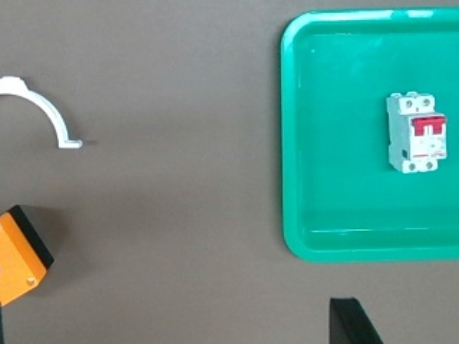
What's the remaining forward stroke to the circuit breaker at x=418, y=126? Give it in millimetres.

367 millimetres

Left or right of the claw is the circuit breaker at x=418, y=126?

right

